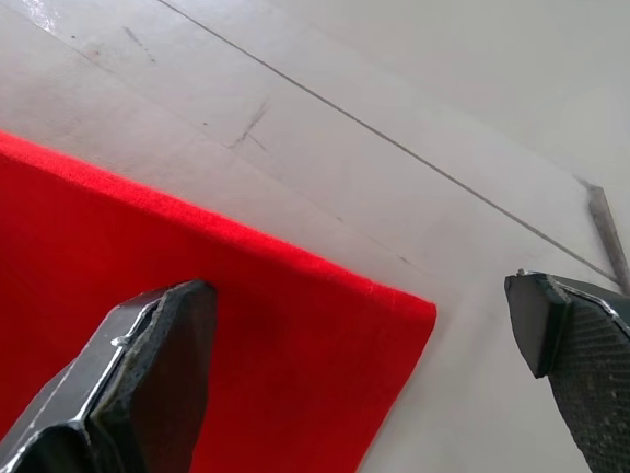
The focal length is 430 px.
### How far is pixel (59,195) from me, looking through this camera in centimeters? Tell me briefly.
Pixel (59,195) sits about 10.5 cm away.

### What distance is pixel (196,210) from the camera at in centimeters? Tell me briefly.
That's 11.0 cm.

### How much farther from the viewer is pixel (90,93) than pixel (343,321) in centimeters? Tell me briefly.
Around 3.5 cm, I think.

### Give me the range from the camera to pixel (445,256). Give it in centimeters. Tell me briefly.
Its depth is about 12.6 cm.

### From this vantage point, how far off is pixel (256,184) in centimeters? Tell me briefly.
Looks like 12.9 cm.

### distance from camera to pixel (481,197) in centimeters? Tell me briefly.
The camera is 13.4 cm from pixel (481,197).

